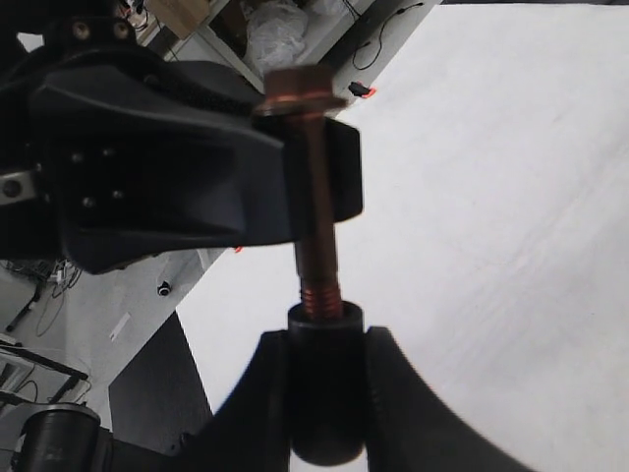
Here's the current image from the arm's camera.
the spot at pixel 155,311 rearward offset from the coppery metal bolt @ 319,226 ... 2397 mm
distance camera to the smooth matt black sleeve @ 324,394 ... 102 mm
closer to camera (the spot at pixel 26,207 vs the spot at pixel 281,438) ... the spot at pixel 281,438
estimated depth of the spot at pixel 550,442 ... 314 mm
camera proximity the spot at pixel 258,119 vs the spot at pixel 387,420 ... the spot at pixel 387,420
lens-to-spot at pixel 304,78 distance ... 93 mm
